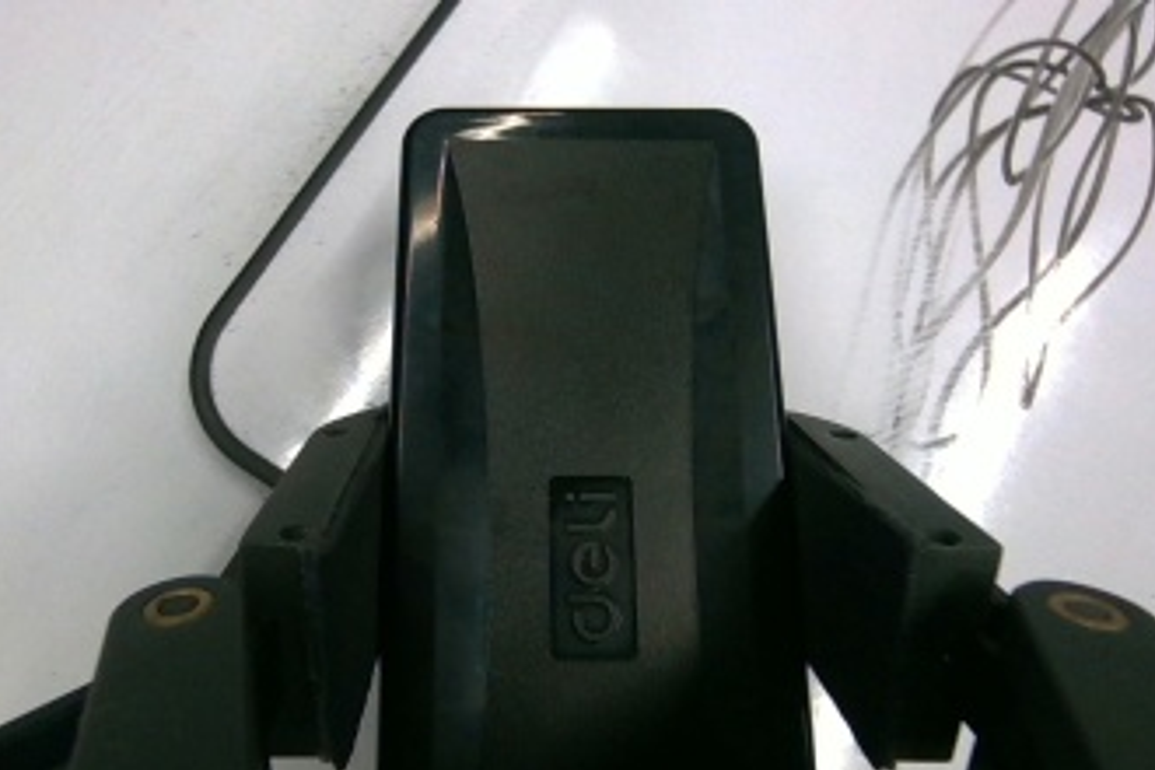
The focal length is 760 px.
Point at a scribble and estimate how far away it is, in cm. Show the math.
Location: (1027, 183)
Endpoints: (905, 164), (1112, 268)
Apparent size = √((1112 − 905)² + (268 − 164)²) = 232 px
Physical size ≈ 3.8 cm
Depth = focal length × physical size ÷ apparent size = 760 × 3.8 ÷ 232 = 12.4 cm
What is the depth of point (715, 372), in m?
0.084
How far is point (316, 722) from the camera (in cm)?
6.7
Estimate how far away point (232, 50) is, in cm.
15.0
